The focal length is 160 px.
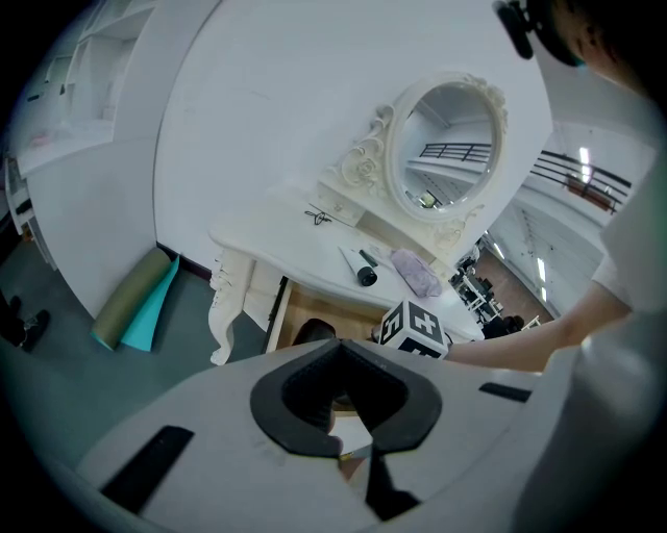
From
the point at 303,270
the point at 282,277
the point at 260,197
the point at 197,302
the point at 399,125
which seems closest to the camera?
the point at 303,270

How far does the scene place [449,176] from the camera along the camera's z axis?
3.401 metres

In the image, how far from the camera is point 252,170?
0.510 metres

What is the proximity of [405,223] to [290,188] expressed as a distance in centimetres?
47.3

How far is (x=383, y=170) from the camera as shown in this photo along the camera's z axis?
0.503 m

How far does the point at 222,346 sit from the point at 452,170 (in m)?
5.500

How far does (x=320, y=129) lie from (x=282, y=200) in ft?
1.016

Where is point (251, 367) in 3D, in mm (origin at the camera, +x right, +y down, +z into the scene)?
(-41, 51, 64)

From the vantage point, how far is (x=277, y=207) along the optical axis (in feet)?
1.154

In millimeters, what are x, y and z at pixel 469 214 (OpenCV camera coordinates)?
(626, -235, 586)

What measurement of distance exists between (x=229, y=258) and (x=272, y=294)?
122 millimetres

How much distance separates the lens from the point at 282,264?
0.235 m

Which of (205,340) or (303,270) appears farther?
(205,340)

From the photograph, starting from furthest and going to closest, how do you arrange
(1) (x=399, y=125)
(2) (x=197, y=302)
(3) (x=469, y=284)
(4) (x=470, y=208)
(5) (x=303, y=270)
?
(3) (x=469, y=284), (2) (x=197, y=302), (4) (x=470, y=208), (1) (x=399, y=125), (5) (x=303, y=270)

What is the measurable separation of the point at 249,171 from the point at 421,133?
19.505 ft

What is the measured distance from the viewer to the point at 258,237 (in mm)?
244

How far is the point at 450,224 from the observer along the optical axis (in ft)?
2.042

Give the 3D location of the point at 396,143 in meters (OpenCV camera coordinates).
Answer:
(0.209, -0.419, 0.439)

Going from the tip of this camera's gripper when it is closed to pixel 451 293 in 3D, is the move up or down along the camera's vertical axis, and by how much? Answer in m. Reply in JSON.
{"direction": "down", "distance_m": 0.081}

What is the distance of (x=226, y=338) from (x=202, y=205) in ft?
1.940

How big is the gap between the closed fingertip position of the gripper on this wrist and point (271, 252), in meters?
0.182

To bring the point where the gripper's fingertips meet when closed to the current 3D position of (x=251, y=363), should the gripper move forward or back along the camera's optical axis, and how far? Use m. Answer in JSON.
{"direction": "back", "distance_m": 0.042}

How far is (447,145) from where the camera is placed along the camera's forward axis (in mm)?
3635

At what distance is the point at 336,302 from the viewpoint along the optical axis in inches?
16.02

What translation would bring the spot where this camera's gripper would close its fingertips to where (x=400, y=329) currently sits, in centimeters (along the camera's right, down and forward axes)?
(6.5, 1.9, 5.1)

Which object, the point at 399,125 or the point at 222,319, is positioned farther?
the point at 399,125

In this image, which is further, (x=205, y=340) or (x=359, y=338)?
(x=205, y=340)
